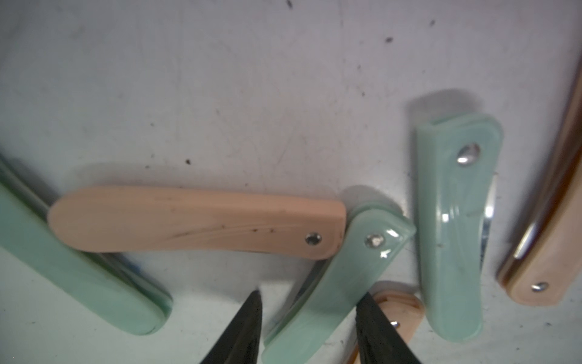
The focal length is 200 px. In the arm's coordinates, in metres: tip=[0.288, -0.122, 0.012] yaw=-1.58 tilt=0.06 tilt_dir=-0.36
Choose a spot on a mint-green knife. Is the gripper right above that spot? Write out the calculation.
Mint-green knife: pixel (457, 143)
Spot straight below the gripper: (300, 298)
Gap right in the image ≈ 0.044 m
Gap up in the image ≈ 0.070 m
Image right, in the arm's axes = (cos(yaw), sin(yaw)) = (cos(-1.58), sin(-1.58)) = (-0.009, -1.000)
Image up, in the arm's axes = (-sin(yaw), cos(yaw)) = (1.000, -0.009)
Move = gap right × image right + gap up × image up = 0.044 × (-0.009, -1.000) + 0.070 × (1.000, -0.009) = (0.070, -0.045) m
Target = tip + move = (0.288, -0.122) + (0.070, -0.045) = (0.358, -0.167) m
Distance to move = √(0.070² + (-0.045)²) = 0.083 m
Lined up (within 0.02 m)? 0.083 ≥ 0.02, so no
